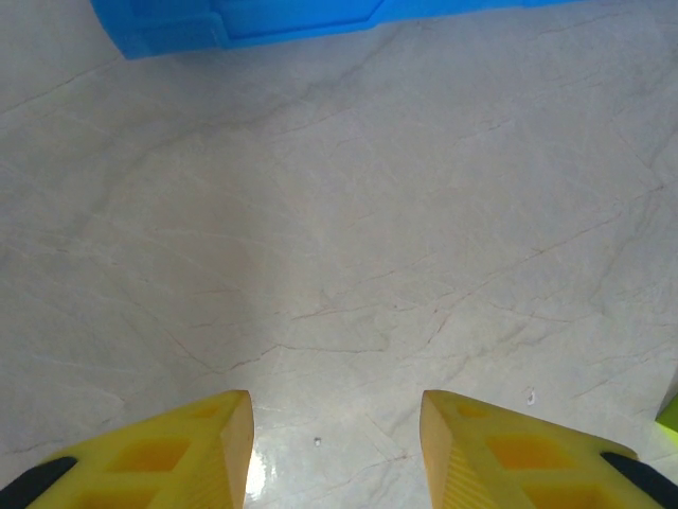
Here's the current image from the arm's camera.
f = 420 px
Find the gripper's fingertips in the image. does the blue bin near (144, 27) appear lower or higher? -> higher
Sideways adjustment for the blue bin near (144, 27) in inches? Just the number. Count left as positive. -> 2.8
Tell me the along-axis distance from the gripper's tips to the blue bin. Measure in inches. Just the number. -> 4.2
